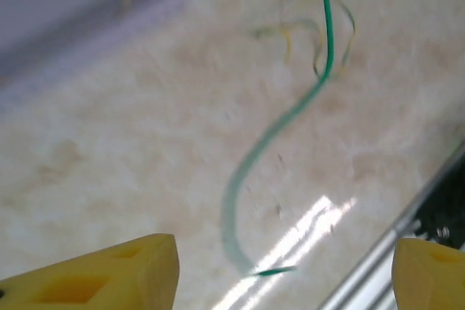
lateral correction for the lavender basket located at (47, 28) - 8.8 in to the left
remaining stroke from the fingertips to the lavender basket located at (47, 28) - 11.0 in
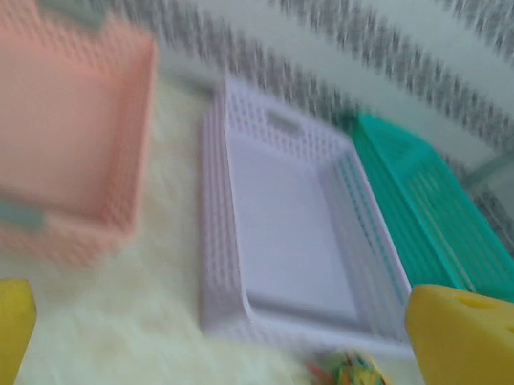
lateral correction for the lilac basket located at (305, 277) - 4.3 in to the right
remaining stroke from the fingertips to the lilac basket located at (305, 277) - 11.6 in
